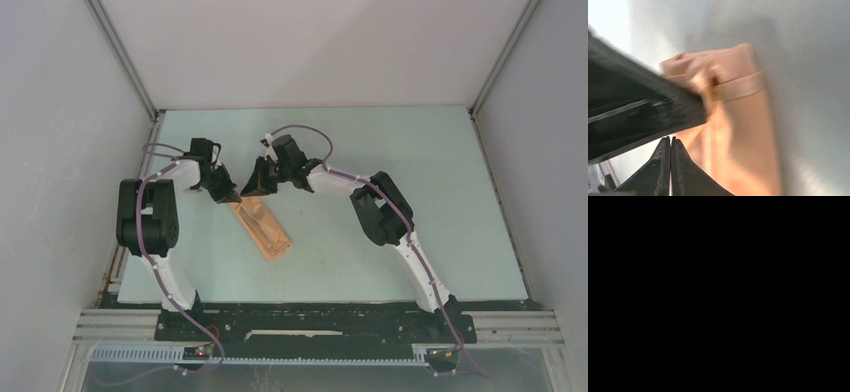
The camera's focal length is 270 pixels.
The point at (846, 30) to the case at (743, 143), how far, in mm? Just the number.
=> 63
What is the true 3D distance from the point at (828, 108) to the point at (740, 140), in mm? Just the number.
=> 41
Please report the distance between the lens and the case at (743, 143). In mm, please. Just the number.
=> 132
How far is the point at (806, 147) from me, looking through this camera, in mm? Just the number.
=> 125
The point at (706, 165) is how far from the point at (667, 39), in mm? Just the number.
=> 103
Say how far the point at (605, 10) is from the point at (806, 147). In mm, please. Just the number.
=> 277
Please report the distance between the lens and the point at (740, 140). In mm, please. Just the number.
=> 132
